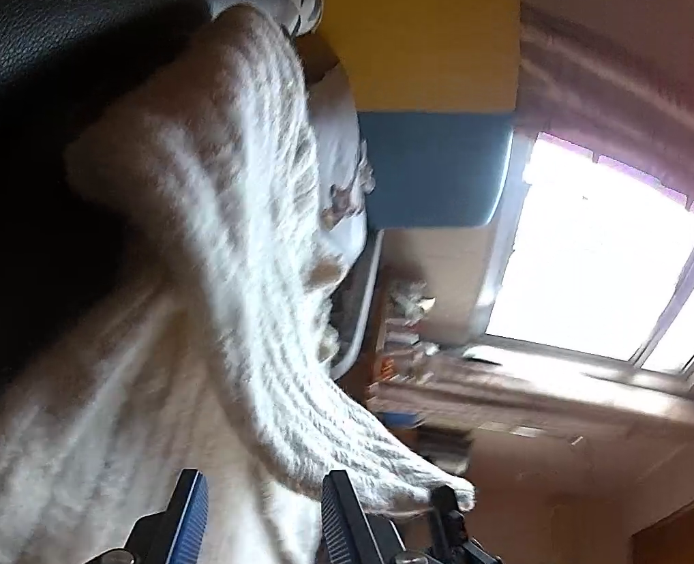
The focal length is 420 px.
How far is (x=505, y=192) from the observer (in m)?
1.407

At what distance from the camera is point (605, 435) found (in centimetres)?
194.3

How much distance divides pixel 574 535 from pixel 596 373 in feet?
5.688

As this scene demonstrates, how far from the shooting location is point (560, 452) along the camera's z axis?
7.745 ft

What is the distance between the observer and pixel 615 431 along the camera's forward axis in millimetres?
1788

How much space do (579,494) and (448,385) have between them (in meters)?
1.923

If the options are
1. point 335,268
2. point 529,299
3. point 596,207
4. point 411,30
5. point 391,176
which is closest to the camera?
point 335,268

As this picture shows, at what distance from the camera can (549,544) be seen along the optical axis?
2538 mm

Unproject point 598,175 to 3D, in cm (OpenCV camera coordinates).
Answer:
(92.5, -42.6, 130.3)

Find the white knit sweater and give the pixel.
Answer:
(165,438)

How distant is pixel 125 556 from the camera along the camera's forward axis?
2.34 inches

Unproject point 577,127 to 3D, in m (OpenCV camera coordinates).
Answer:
(0.656, -0.454, 0.992)

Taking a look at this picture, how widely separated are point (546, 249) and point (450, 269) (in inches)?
16.61

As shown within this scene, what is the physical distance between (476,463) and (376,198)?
2.284m

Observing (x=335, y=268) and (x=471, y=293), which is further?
(x=471, y=293)

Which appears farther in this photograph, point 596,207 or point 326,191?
point 596,207

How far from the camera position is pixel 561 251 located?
5.144ft

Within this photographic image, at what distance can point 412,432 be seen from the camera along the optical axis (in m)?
2.456
